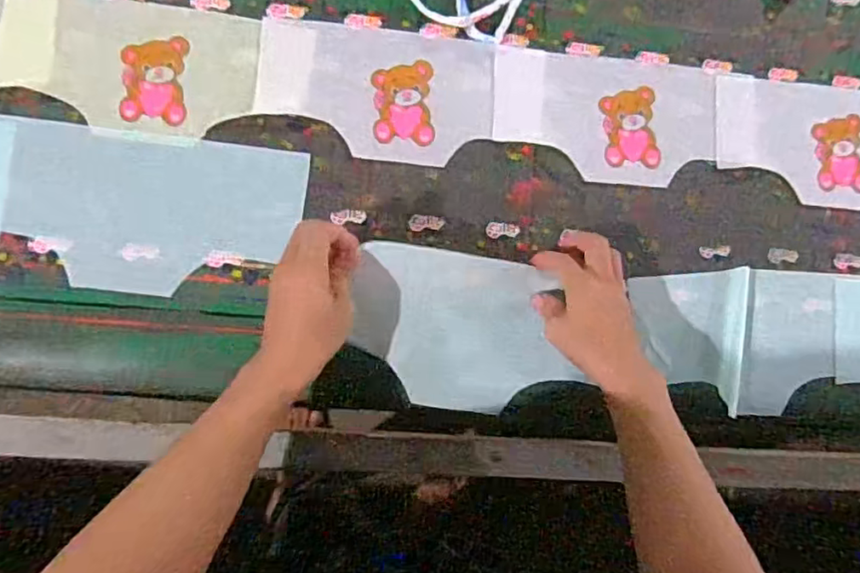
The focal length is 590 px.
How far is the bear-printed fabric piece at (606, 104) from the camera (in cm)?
62.4
